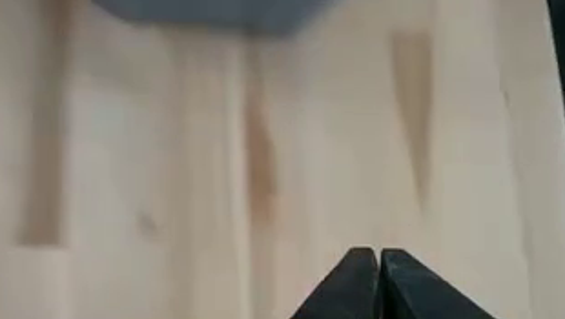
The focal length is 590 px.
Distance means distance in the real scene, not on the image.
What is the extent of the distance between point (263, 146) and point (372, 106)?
7.4 centimetres

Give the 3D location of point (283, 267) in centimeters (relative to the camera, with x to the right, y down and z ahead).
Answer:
(0.1, 5.7, 31.1)

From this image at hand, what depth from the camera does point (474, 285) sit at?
1.124ft

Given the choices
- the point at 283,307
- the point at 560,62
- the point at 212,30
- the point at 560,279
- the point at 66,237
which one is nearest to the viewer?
the point at 66,237

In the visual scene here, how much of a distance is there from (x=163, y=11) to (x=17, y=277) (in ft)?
0.486

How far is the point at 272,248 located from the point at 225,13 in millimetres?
126

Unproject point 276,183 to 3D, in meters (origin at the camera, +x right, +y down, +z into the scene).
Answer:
(-0.003, 0.013, 0.321)

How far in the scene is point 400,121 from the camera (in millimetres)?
354

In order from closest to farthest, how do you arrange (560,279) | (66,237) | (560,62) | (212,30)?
(66,237)
(212,30)
(560,279)
(560,62)

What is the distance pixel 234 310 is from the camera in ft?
0.977

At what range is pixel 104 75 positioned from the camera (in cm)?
30.8

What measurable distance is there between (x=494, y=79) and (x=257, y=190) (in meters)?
0.182

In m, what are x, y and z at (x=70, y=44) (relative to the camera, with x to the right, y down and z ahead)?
(-0.106, -0.057, 0.306)

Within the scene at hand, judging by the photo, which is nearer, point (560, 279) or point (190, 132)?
point (190, 132)

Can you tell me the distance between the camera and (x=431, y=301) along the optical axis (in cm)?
7.9

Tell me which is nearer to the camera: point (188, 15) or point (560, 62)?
point (188, 15)

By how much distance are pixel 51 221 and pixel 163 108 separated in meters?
0.078

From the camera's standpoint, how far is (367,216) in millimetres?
333

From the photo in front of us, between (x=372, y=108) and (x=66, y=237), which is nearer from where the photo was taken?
(x=66, y=237)

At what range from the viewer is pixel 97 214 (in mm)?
290

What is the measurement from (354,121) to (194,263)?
12.3cm

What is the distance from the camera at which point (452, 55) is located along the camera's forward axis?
378 mm

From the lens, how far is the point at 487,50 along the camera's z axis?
38.9cm
